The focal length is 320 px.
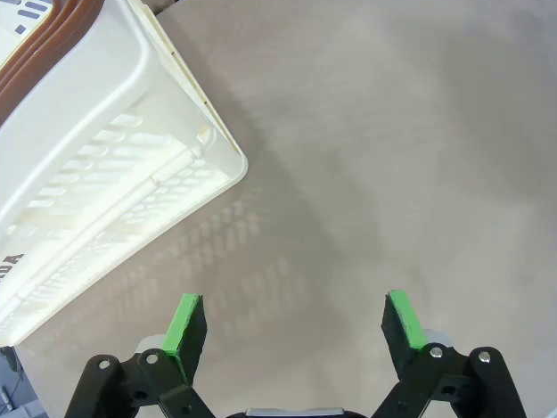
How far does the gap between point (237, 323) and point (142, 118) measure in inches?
7.11

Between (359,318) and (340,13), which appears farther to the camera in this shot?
(340,13)

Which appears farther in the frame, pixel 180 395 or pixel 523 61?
pixel 523 61

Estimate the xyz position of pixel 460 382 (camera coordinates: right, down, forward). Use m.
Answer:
(0.058, 0.055, 0.080)

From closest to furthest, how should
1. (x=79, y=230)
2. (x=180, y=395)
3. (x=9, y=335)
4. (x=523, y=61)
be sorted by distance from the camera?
1. (x=180, y=395)
2. (x=79, y=230)
3. (x=523, y=61)
4. (x=9, y=335)

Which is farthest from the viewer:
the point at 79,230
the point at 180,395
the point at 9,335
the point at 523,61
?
the point at 9,335

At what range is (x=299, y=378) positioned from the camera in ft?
0.78

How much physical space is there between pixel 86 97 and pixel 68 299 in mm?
268

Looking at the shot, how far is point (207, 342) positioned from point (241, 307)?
0.04m

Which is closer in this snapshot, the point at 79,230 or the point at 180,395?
the point at 180,395

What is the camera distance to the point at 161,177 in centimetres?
17.6

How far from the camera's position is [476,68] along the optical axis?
24.4cm

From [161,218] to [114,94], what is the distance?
0.536 feet

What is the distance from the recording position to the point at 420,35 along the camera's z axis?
0.843ft

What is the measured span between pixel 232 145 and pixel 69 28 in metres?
0.17

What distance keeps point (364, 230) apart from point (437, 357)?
0.16 m

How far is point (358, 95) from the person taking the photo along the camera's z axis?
259 millimetres

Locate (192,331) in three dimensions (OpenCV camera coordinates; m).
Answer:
(-0.033, 0.047, 0.116)

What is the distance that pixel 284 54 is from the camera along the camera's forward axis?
27.5cm

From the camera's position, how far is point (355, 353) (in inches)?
9.17

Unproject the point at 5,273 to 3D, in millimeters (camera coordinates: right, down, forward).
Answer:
(-188, 43, 162)

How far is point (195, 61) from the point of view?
289 millimetres

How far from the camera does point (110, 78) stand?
9.4 cm
